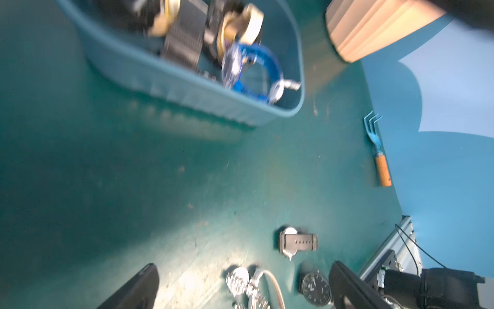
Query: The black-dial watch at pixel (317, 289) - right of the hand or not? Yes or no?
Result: yes
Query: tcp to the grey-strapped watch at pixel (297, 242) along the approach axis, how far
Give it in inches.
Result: 4.3 in
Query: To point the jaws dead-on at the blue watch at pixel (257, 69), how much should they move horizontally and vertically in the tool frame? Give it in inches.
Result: 0.8 in right / 3.5 in up
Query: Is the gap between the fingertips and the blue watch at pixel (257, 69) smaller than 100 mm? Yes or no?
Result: no
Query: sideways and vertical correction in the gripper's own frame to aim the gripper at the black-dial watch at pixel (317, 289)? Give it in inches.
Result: 4.0 in right / 6.6 in down
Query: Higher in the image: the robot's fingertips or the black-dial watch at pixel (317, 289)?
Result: the robot's fingertips
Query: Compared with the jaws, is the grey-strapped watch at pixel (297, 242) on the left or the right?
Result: right
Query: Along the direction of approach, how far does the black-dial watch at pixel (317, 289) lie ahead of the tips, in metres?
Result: 0.079 m
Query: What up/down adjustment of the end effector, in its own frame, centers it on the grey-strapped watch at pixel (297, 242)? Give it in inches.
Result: 4.6 in down
